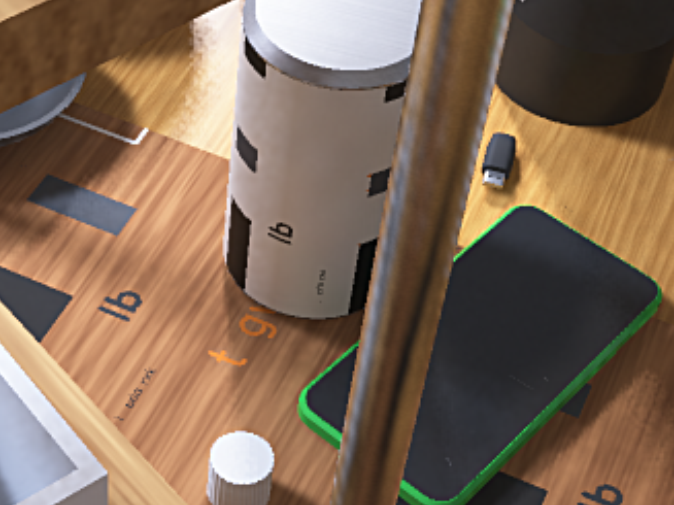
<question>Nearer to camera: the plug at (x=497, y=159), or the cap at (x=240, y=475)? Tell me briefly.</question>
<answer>Pretty sure it's the cap.</answer>
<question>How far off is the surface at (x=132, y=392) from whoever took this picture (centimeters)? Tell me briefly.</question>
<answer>The camera is 58.0 cm from the surface at (x=132, y=392).</answer>
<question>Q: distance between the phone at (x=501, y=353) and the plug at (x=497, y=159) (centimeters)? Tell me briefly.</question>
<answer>10.2 cm</answer>
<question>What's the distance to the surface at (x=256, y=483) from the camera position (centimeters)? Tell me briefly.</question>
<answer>Its depth is about 53.7 cm.</answer>
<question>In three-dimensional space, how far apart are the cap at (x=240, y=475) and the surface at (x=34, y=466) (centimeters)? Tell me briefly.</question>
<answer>Roughly 8.9 cm.</answer>
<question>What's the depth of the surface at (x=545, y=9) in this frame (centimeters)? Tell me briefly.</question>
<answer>Around 66.5 cm.</answer>
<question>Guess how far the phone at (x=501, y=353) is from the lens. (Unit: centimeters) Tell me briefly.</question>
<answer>59.9 cm from the camera.</answer>
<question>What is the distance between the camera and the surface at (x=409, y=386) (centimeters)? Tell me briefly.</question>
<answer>Somewhere near 38.8 cm.</answer>
